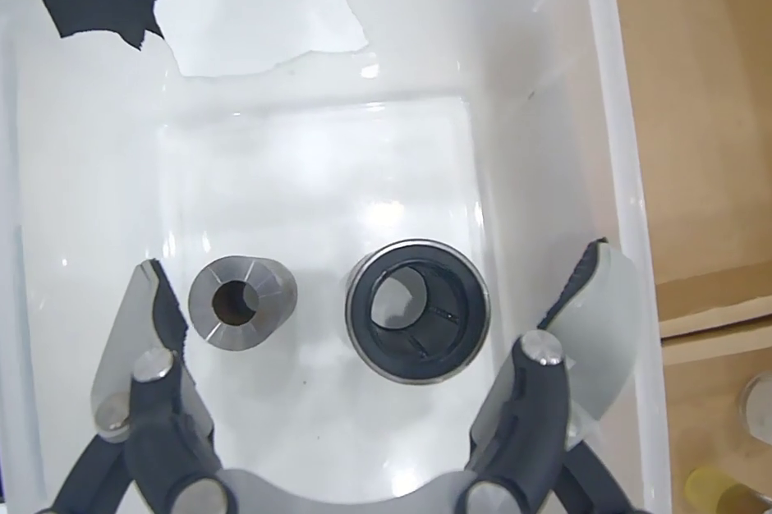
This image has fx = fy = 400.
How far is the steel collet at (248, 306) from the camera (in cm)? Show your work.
True size ≈ 3.6 cm
Edge pixels: (207, 266), (274, 332)
Size in pixels = sqrt((274 - 207)^2 + (332 - 266)^2) = 94 px
Depth = focal length * true size / size in pixels = 400 * 3.6 / 94 = 15.3 cm
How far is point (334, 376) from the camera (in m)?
0.205
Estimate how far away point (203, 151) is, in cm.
20.8
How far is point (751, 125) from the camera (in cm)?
21.3
